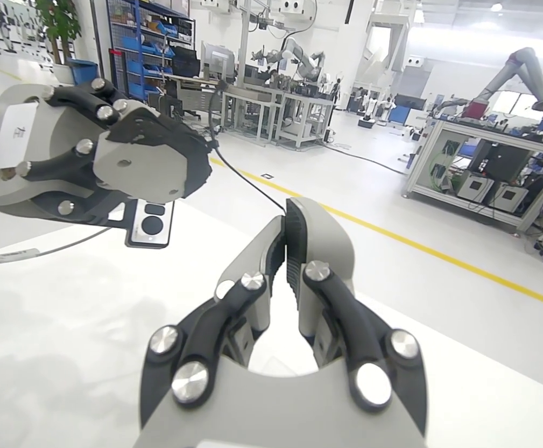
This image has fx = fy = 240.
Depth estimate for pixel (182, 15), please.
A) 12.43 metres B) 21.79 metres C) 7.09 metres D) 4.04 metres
D
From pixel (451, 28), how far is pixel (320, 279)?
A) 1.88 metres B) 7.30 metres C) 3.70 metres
B
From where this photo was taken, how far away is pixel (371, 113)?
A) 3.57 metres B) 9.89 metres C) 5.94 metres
C
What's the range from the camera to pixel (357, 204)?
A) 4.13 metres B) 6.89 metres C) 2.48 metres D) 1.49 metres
C
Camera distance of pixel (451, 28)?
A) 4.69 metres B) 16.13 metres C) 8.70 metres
A
